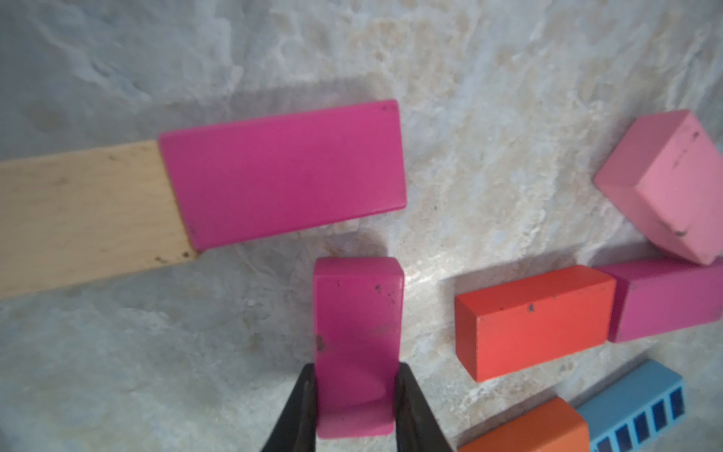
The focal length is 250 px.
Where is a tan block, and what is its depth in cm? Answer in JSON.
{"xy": [85, 211], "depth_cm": 6.3}
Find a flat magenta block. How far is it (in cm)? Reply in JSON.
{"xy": [281, 172], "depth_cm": 6.7}
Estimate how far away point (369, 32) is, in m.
0.076
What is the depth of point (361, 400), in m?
0.087
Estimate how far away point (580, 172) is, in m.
0.100
